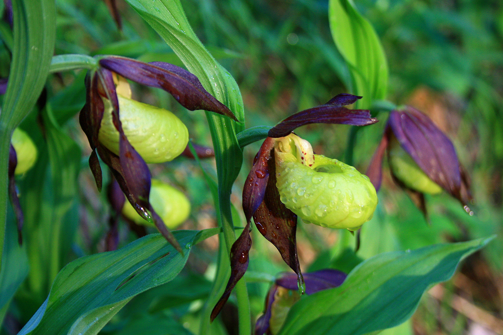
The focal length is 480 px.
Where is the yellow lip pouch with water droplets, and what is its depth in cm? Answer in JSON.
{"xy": [322, 187], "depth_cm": 13.3}
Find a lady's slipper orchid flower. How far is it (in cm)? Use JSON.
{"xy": [307, 182], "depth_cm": 13.4}
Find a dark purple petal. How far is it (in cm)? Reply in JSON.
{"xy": [278, 224], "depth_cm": 14.5}
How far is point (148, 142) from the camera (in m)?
0.133
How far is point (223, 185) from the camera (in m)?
0.139
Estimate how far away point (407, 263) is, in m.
0.165
